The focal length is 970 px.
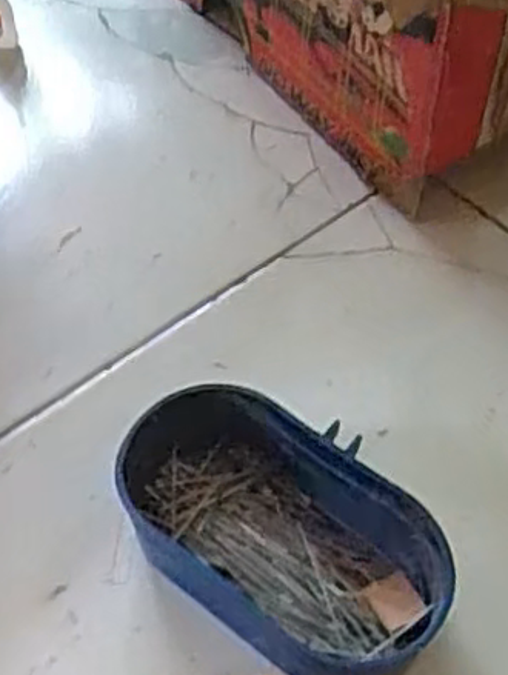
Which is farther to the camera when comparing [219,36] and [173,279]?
[219,36]

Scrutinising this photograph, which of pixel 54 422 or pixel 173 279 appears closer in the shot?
pixel 54 422

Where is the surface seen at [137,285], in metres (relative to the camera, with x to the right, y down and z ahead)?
(-0.067, -0.031, 0.568)

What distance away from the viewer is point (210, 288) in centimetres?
56.1

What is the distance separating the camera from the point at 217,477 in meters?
0.469

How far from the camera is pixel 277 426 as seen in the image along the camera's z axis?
1.502 feet

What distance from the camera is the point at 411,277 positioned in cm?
56.0

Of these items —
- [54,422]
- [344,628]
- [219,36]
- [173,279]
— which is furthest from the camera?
[219,36]

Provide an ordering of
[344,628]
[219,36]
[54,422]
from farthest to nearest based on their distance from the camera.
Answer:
[219,36]
[54,422]
[344,628]

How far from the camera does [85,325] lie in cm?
55.2

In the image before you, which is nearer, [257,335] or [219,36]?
[257,335]

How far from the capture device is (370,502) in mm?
443

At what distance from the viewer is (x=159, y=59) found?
0.692 m

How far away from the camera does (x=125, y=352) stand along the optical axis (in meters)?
0.534

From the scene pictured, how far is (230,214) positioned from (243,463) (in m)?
0.186

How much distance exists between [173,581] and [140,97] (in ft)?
1.197

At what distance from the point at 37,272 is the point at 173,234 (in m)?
0.082

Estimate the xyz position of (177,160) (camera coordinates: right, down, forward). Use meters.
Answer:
(-0.050, -0.118, 0.639)

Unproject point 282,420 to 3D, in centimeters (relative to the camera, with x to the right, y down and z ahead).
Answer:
(1.4, 3.7, 45.6)

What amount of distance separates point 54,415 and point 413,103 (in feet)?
0.844

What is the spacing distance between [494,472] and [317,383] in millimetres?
100

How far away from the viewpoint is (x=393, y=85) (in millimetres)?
538

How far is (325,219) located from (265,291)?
67 mm
